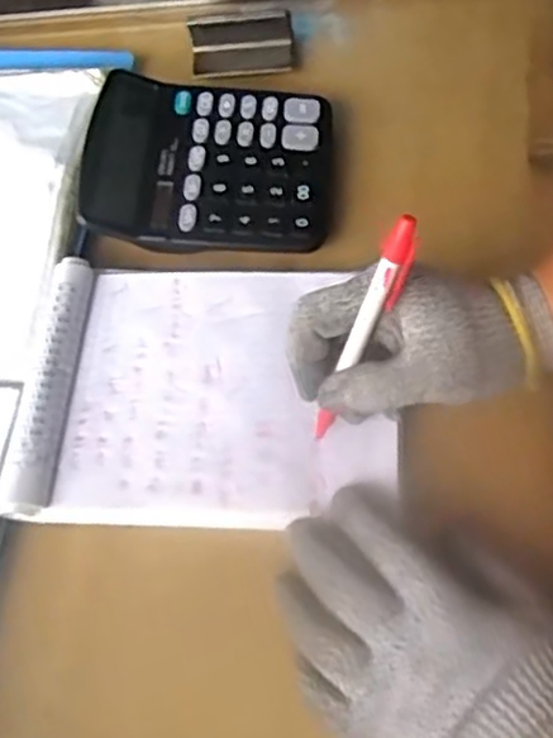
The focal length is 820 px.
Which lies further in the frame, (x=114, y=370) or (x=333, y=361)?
(x=114, y=370)

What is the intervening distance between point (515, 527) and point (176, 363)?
0.201 metres

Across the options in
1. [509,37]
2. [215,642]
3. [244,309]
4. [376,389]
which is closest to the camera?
[376,389]

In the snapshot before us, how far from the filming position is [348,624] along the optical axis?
0.386 metres

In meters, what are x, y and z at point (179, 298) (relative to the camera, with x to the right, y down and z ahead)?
(-0.056, -0.042, 0.488)

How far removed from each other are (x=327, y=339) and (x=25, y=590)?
0.661 feet

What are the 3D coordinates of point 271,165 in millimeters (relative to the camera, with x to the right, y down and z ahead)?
(-4, -127, 504)

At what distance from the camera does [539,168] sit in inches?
19.81

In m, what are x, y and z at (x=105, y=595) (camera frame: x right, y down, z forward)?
(-0.084, 0.111, 0.451)

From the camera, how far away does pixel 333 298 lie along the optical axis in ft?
1.318

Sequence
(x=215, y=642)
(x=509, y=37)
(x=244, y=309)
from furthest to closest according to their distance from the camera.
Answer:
(x=509, y=37)
(x=244, y=309)
(x=215, y=642)

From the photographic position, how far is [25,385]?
482 mm

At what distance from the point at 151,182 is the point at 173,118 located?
0.051 metres

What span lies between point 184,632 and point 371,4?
42.7 centimetres

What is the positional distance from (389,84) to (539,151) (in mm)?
114

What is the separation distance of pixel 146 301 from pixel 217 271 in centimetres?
4.4

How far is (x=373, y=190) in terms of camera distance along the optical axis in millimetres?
502

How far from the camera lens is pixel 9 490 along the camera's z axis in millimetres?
444

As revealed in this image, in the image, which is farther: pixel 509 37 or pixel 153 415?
pixel 509 37

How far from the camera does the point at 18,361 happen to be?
1.611ft

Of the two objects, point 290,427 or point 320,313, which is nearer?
point 320,313

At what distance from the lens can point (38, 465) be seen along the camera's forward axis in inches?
17.73

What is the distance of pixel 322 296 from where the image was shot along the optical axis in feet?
1.319
